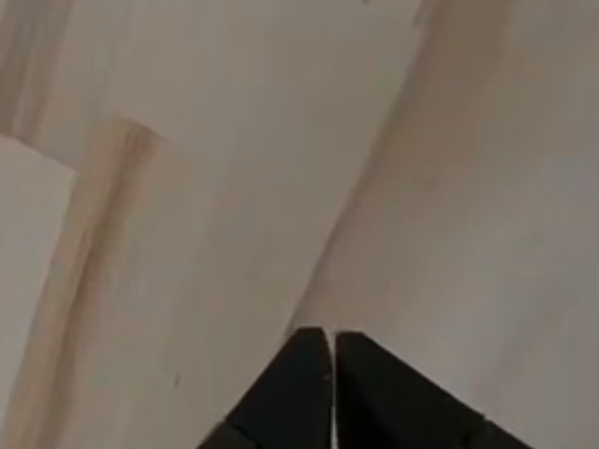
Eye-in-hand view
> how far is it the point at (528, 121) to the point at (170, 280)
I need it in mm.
133
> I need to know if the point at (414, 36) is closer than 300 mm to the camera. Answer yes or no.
Yes.
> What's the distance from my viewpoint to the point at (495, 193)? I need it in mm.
230
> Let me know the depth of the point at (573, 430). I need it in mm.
240
